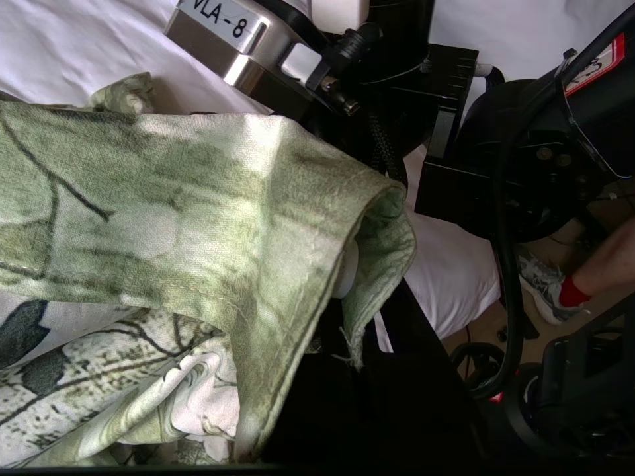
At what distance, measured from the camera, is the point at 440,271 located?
544mm

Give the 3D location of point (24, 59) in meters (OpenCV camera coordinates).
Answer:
(-0.296, -0.181, 0.411)

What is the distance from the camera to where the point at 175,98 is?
0.46 metres

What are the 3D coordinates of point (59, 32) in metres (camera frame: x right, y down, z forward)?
(-0.276, -0.221, 0.438)

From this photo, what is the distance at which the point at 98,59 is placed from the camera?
0.44 meters

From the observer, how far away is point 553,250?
173.8 centimetres

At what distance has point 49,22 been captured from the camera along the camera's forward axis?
43.7cm

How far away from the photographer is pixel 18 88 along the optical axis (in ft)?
1.30

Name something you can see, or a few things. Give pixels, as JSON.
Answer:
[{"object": "shirt", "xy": [149, 218]}]

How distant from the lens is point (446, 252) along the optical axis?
0.56 metres

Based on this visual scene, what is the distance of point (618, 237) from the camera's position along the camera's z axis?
139.1 centimetres
